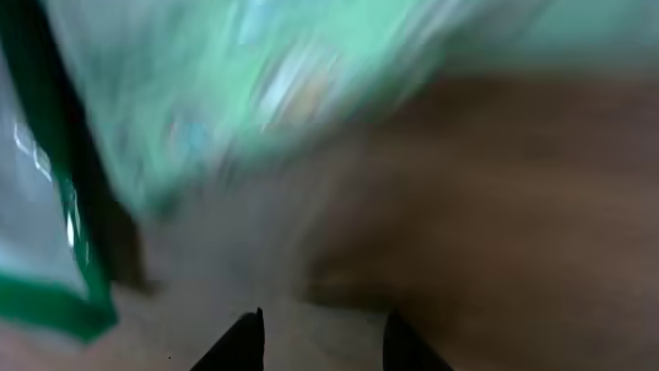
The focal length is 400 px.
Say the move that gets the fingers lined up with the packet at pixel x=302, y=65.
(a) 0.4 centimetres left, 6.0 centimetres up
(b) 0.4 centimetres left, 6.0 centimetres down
(a) 0.4 centimetres left, 6.0 centimetres up
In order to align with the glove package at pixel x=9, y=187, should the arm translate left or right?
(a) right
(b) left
(b) left
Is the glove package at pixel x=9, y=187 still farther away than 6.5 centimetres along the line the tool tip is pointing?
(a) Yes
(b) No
(b) No
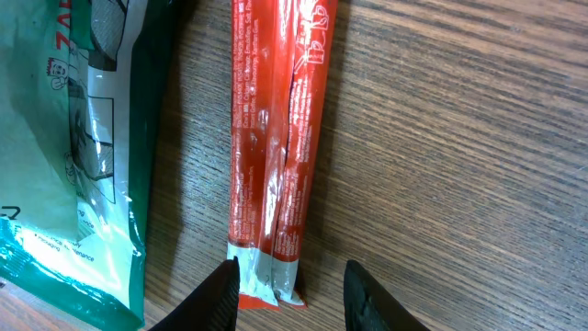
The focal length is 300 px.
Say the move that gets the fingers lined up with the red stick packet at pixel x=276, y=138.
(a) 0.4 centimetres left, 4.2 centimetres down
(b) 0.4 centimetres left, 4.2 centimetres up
(b) 0.4 centimetres left, 4.2 centimetres up
